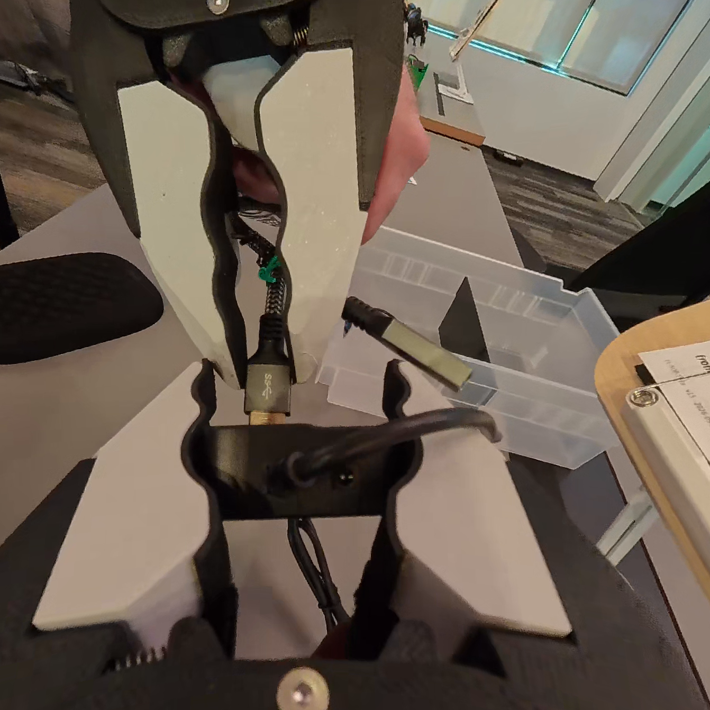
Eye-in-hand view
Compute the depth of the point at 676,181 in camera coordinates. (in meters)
4.738 meters.
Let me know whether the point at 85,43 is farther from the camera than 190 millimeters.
No.
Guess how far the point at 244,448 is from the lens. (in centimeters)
9.2 centimeters.
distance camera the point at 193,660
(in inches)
1.8 inches.
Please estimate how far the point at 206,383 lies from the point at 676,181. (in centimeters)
573.9 centimeters.
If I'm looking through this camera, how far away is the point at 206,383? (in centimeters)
11.4 centimeters.
